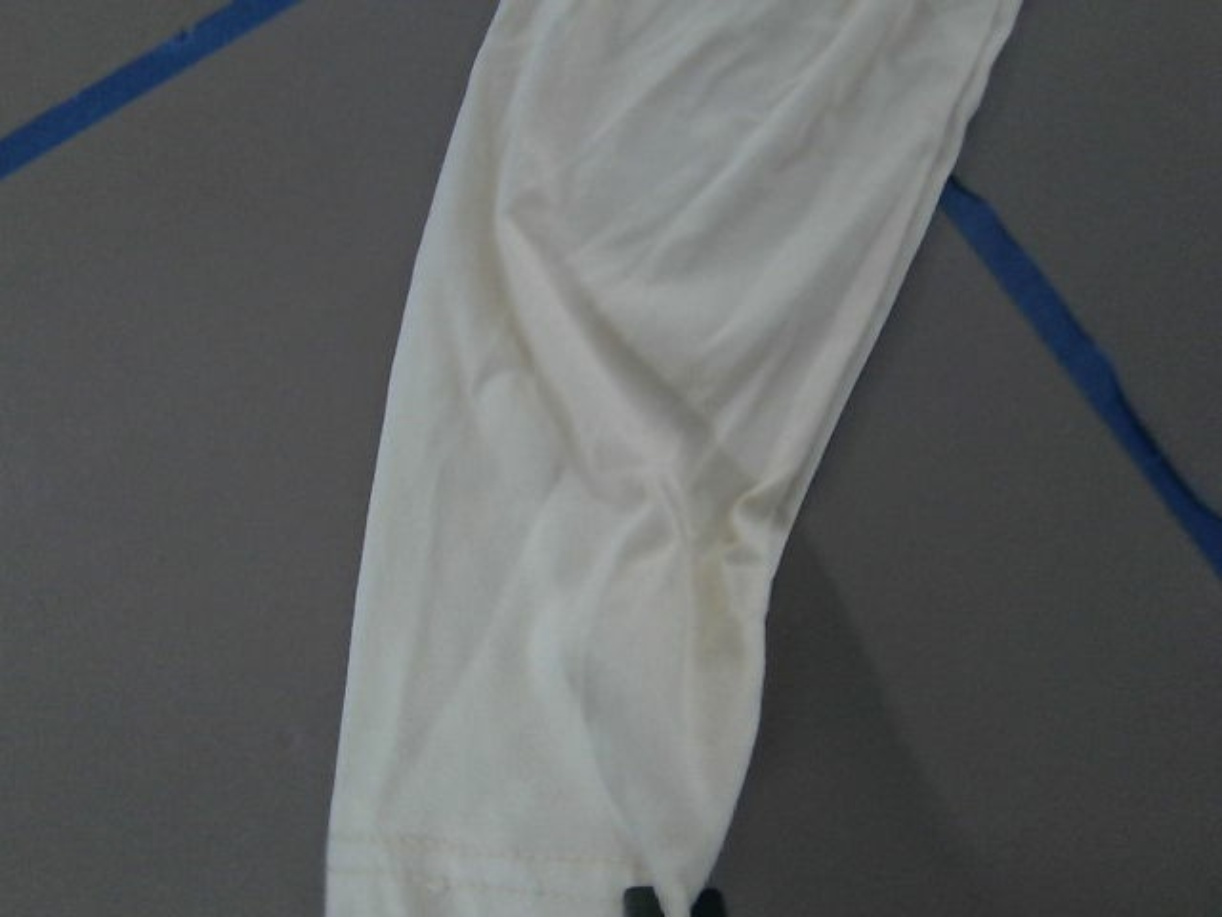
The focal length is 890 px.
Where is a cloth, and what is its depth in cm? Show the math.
Location: (690, 190)
Edge pixels: (396, 360), (799, 503)
Apparent size = sqrt((799 - 396)^2 + (503 - 360)^2) = 428 px
Actual size ≈ 9.9 cm
Distance = focal length * actual size / apparent size = 890 * 9.9 / 428 = 20.6 cm
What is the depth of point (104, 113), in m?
0.22
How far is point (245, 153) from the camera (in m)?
0.22
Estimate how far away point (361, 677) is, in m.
0.19
